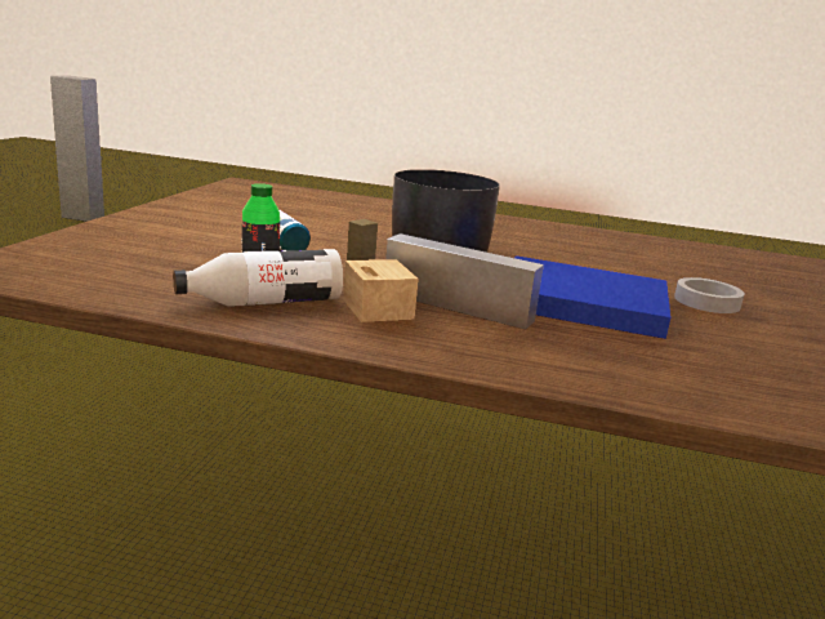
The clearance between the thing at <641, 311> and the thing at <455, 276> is 1.5 centimeters.
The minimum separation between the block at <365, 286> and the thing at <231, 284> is 0.9 centimeters.
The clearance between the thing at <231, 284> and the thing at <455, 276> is 7.5 centimeters.
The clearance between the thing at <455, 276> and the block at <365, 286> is 0.7 centimeters.
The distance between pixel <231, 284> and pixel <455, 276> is 28.8 centimeters.
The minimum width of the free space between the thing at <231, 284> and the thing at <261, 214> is 8.4 centimeters.
